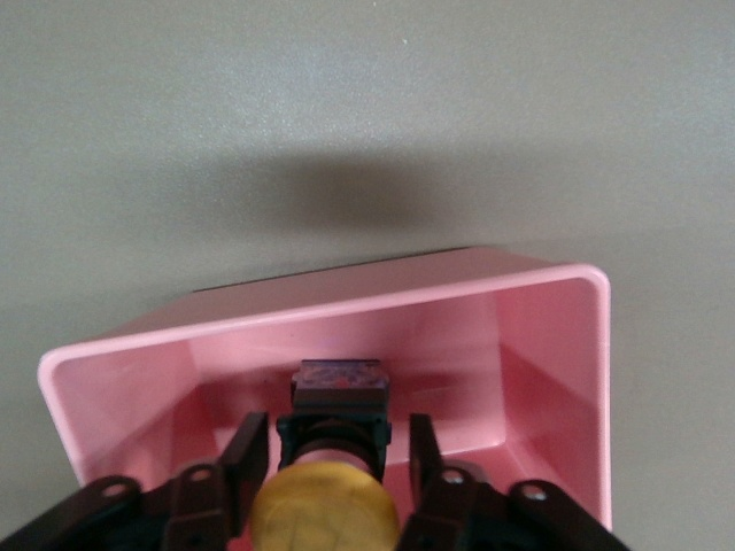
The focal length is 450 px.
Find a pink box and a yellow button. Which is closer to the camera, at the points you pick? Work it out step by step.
Pink box: pixel (517, 333), depth ≈ 17.4 cm
Yellow button: pixel (327, 512), depth ≈ 10.5 cm
Depths: 10.5 < 17.4
Closer: yellow button
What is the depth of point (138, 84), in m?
0.162
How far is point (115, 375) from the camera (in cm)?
13.0
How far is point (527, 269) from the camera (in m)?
0.120
